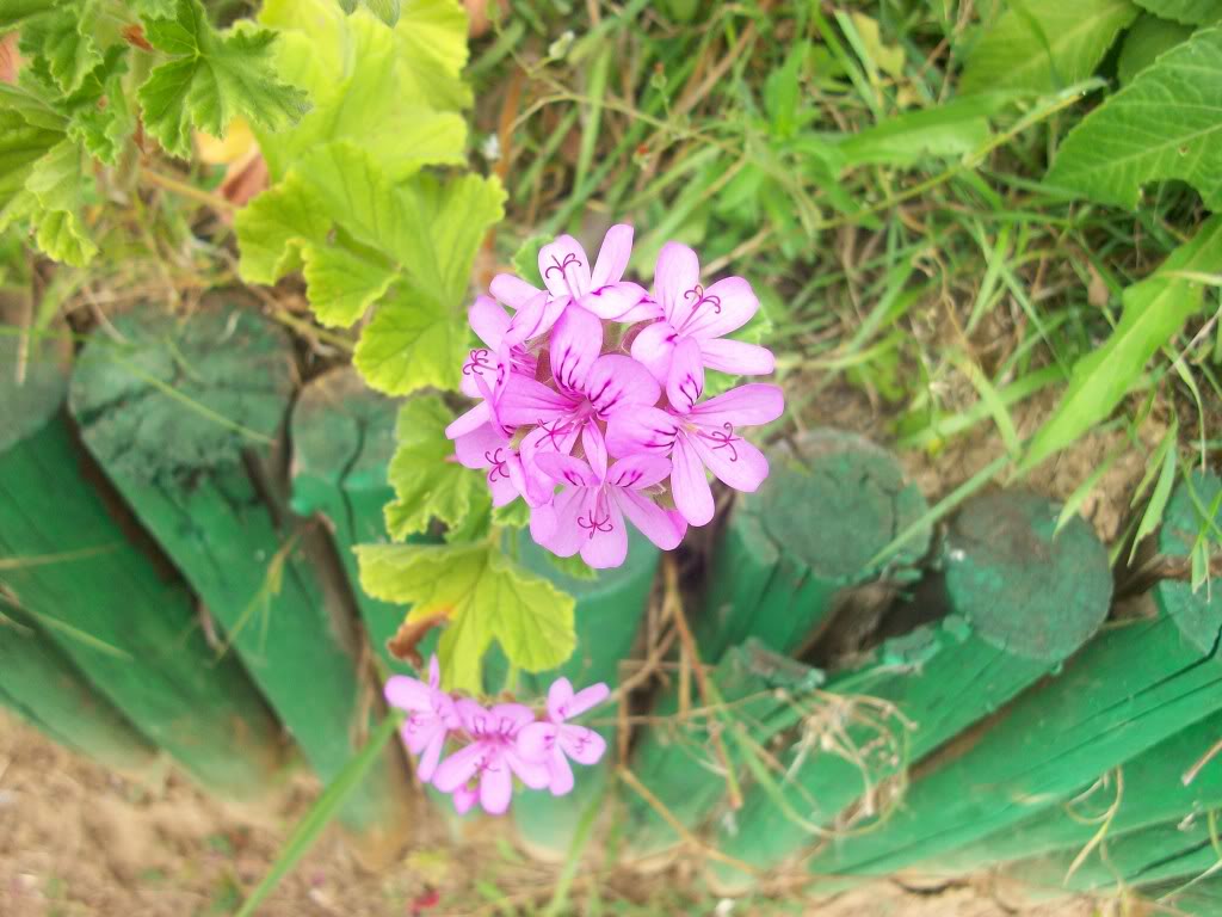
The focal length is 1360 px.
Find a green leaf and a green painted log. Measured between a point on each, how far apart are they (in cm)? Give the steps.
Green leaf: pixel (473, 604), depth ≈ 40.8 cm
Green painted log: pixel (236, 519), depth ≈ 46.7 cm
Offset in the image plane ≈ 9.0 cm
Depth offset = 46.7 - 40.8 = 5.9 cm
Total distance = √(offset in the image plane² + depth offset²) = √(9.0² + 5.9²) = 10.8 cm
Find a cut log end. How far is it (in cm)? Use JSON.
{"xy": [1026, 574], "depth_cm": 41.2}
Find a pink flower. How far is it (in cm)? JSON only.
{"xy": [701, 441], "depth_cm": 32.1}
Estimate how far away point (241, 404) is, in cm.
43.0
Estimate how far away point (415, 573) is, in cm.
39.7
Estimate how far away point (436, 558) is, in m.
0.397
